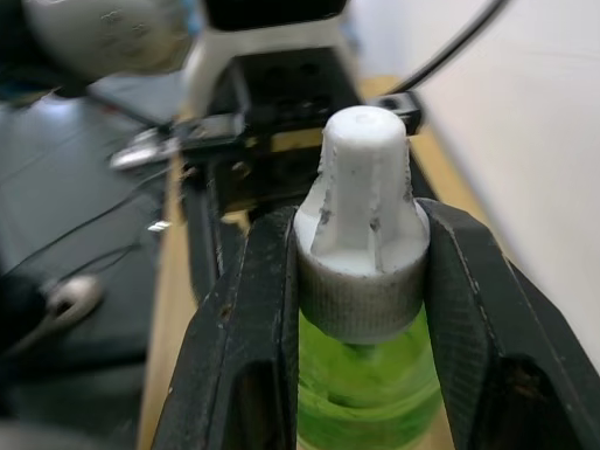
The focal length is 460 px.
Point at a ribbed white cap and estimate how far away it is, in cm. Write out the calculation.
Position in the image: (361, 223)
Edges: (352, 108), (370, 342)
Span in pixels = √((370 - 352)² + (342 - 108)²) = 235 px
Actual span ≈ 4.4 cm
Depth = focal length · actual span / span in pixels = 460 · 4.4 / 235 = 8.6 cm
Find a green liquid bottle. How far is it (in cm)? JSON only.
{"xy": [367, 397], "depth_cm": 10.1}
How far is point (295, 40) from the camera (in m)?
0.15
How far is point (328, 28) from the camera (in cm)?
14.9
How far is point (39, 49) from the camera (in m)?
0.21
